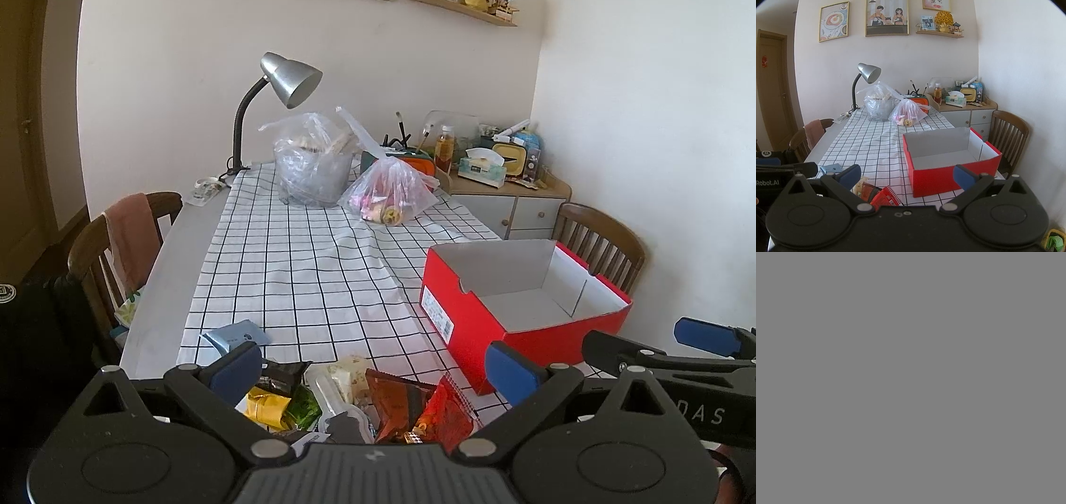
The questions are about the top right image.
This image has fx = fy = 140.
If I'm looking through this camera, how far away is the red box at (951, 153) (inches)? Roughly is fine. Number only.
23
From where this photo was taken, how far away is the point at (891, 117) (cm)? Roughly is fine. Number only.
90
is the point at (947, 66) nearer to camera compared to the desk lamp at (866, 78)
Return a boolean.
False
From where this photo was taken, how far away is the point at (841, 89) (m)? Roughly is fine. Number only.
1.16
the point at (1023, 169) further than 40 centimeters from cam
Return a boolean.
True
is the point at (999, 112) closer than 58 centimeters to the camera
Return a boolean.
False
